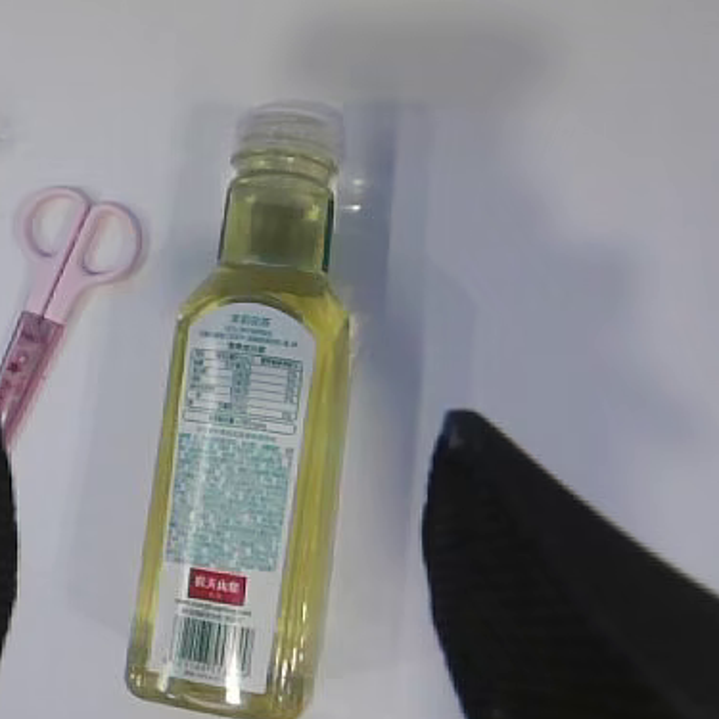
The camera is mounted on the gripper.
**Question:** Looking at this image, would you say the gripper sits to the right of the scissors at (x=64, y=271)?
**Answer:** yes

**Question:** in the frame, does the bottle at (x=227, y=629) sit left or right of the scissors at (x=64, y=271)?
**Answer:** right

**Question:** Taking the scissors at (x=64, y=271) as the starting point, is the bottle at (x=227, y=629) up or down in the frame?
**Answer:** down

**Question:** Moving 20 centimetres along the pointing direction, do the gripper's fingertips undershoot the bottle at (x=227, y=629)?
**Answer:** no

